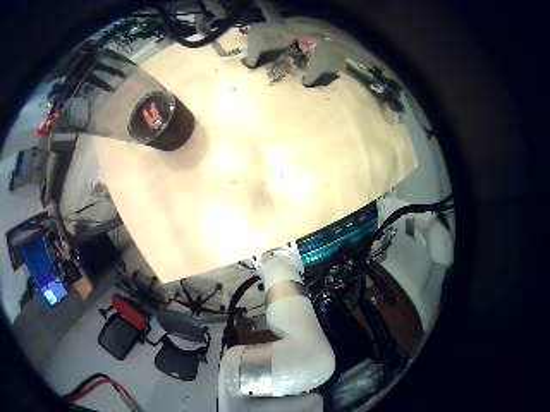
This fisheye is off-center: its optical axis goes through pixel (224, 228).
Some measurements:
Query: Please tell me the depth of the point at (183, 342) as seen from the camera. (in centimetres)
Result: 115.3 centimetres
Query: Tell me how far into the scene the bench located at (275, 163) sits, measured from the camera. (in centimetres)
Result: 24.5 centimetres
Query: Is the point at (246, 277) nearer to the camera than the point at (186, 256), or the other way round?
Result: the point at (186, 256)
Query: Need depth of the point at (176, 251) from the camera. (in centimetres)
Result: 36.4 centimetres
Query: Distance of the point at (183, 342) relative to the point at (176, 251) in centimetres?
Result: 154.7 centimetres
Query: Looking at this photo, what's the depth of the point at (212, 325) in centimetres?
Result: 142.0 centimetres
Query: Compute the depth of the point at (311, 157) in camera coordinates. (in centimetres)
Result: 22.4 centimetres
